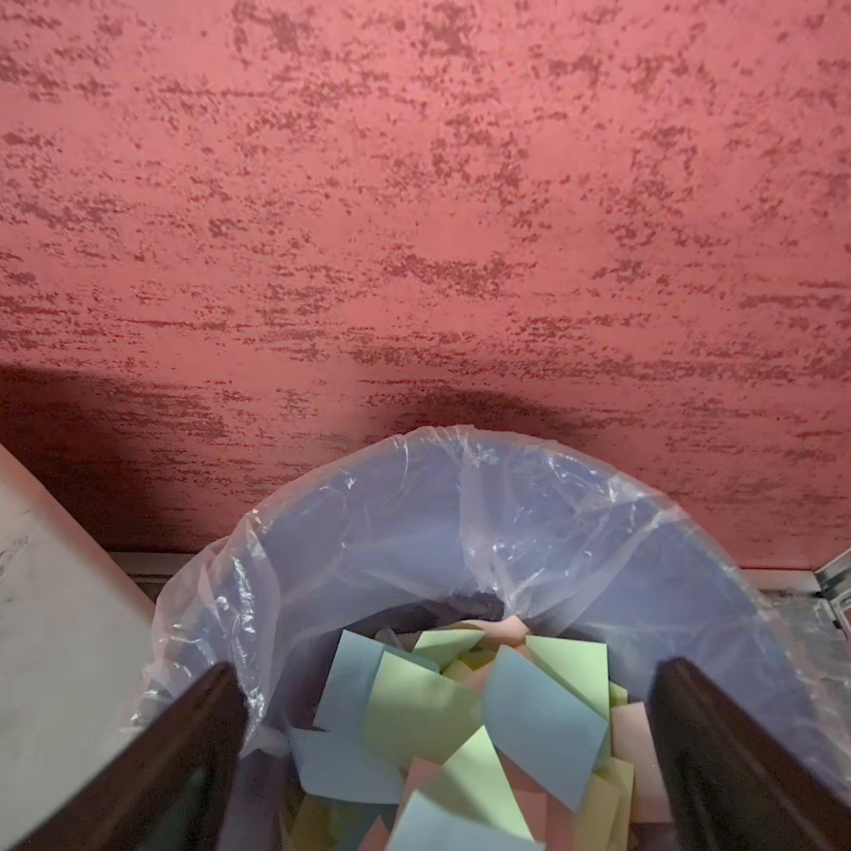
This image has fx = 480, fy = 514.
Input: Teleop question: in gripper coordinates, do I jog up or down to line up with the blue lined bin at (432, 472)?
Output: down
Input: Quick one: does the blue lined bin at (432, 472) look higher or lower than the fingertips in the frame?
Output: higher
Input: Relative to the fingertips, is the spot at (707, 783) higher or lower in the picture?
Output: lower
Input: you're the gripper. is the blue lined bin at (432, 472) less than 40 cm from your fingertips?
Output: yes
